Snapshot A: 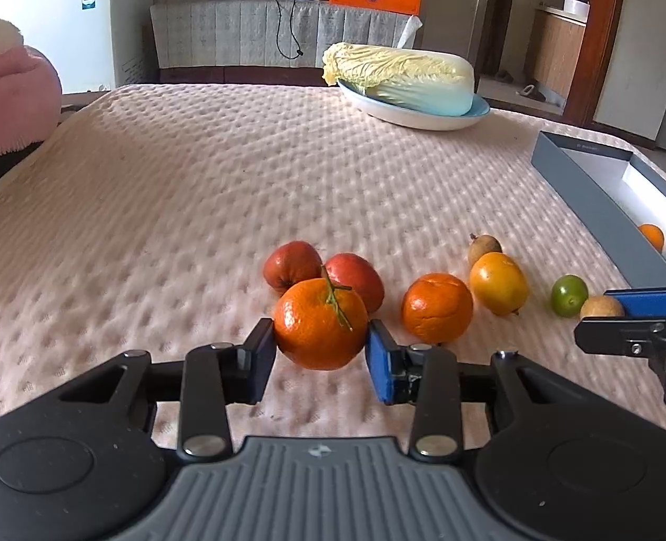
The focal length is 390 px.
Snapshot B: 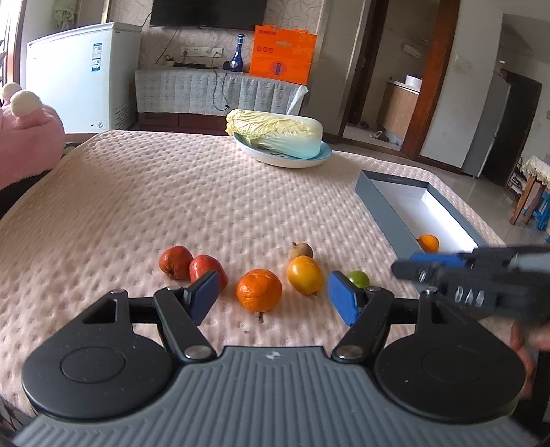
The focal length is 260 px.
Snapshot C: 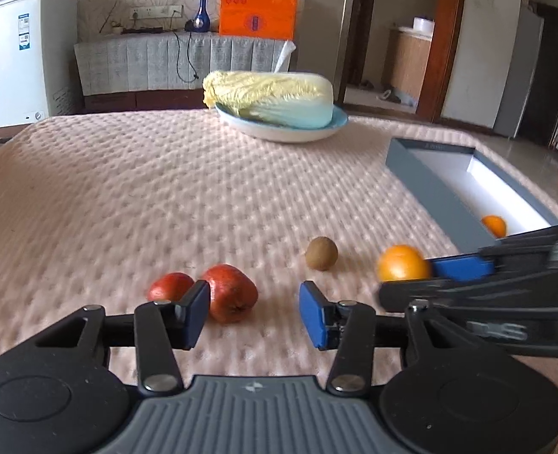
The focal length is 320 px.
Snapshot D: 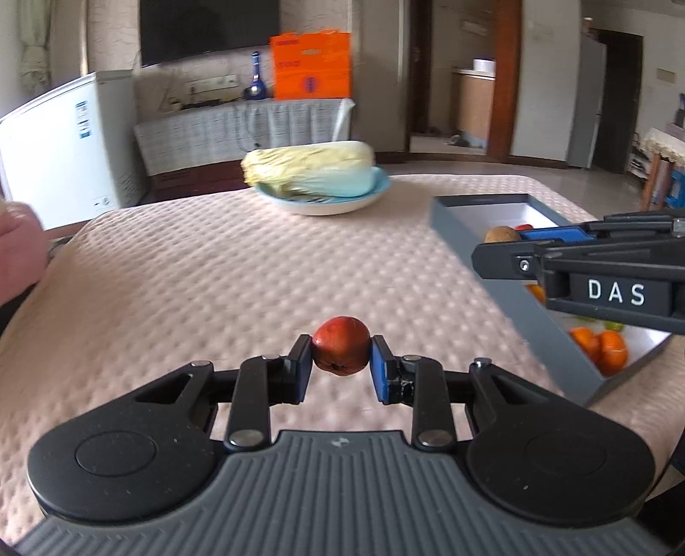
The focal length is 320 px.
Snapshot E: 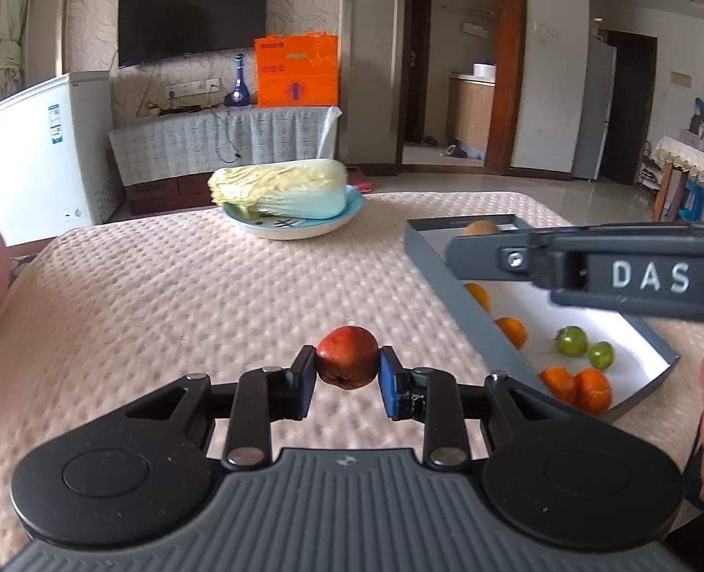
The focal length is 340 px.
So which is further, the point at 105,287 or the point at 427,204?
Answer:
The point at 427,204.
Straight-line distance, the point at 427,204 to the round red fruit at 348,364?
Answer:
Around 470 millimeters.
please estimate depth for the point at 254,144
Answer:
Around 1595 millimeters.
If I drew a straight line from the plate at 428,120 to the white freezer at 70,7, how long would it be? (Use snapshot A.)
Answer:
Around 1679 millimeters.
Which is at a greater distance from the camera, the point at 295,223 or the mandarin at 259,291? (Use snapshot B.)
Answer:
The point at 295,223.
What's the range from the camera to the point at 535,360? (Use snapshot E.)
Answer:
Around 267 millimeters.
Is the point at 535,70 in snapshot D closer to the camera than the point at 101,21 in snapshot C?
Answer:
No.
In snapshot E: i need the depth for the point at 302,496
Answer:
Around 50 millimeters.
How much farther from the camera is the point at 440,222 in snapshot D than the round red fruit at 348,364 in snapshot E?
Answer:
242 millimeters.
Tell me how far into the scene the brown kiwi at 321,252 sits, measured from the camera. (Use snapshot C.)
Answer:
Around 233 millimeters.
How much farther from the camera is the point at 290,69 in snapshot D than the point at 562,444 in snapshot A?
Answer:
1383 millimeters.
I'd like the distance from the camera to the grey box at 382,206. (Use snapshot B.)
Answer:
Around 357 millimeters.
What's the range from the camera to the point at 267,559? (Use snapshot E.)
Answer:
Around 36 millimeters.
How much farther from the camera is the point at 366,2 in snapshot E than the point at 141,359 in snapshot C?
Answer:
1513 millimeters.
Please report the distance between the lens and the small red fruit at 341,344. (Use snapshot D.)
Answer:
Around 137 millimeters.
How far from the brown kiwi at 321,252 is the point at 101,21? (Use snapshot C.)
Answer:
Around 2225 millimeters.
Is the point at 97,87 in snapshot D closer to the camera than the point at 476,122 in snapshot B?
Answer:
Yes.
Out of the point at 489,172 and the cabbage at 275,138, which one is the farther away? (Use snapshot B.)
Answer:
The point at 489,172.
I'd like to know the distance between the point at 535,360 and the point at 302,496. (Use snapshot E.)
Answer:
Around 278 millimeters.
